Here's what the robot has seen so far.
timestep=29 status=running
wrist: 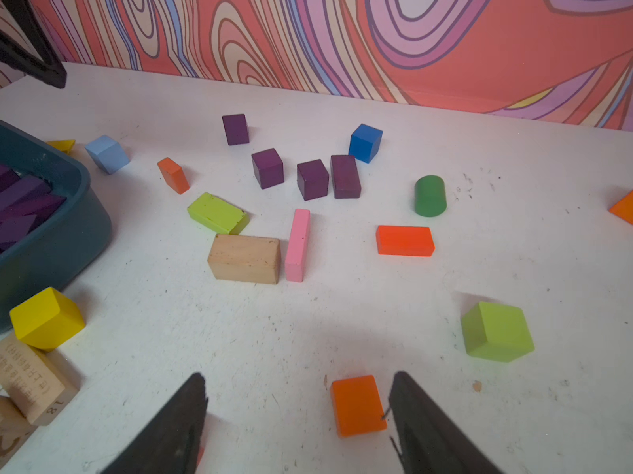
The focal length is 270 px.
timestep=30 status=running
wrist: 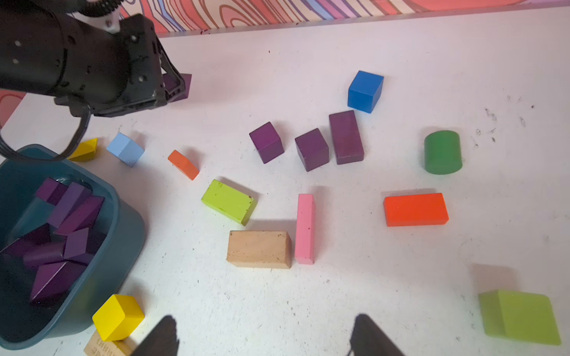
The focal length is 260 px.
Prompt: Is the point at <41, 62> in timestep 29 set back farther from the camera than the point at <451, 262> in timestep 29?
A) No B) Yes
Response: A) No

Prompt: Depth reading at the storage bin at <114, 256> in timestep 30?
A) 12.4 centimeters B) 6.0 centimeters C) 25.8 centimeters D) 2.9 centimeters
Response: C) 25.8 centimeters

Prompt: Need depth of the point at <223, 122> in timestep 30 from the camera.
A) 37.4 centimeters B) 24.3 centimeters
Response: A) 37.4 centimeters

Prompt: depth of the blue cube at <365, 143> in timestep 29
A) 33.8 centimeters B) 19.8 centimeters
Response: A) 33.8 centimeters

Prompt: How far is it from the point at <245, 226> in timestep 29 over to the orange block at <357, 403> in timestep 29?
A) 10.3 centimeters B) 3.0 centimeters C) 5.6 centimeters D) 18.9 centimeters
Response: D) 18.9 centimeters

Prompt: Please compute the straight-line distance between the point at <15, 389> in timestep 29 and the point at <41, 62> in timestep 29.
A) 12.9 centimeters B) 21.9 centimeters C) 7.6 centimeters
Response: B) 21.9 centimeters

